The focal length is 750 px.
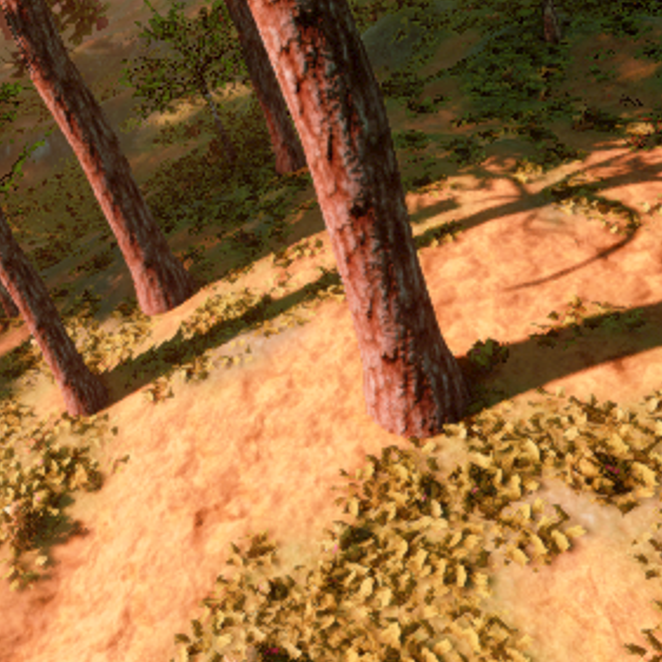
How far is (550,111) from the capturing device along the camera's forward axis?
19.3 meters

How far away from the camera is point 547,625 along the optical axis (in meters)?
9.62

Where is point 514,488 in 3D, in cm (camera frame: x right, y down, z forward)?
(234, 206, 1089)

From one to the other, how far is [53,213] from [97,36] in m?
16.1

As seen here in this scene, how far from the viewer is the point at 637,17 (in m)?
21.2

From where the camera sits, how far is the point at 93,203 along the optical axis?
98.4 feet

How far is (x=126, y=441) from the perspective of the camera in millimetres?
14017

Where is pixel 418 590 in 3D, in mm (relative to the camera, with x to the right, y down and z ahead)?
(1008, 3270, 10248)

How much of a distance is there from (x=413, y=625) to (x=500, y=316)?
5615 millimetres

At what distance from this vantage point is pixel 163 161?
29.3 meters

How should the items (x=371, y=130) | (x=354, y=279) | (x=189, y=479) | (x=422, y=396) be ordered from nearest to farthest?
(x=371, y=130) → (x=354, y=279) → (x=422, y=396) → (x=189, y=479)

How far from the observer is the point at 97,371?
1588cm

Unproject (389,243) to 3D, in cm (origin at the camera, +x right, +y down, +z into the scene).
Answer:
(70, -117, 1015)

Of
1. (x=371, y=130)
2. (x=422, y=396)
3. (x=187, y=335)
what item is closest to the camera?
(x=371, y=130)

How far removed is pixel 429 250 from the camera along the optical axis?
15.4 meters

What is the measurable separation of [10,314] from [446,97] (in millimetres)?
13580

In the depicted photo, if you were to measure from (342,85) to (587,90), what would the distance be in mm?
12673

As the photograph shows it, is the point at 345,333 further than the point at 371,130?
Yes

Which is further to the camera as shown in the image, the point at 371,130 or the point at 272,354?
the point at 272,354

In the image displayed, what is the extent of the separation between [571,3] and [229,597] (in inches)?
841

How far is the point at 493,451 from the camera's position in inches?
452

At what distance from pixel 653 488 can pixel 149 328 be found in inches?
404

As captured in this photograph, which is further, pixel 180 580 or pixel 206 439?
pixel 206 439
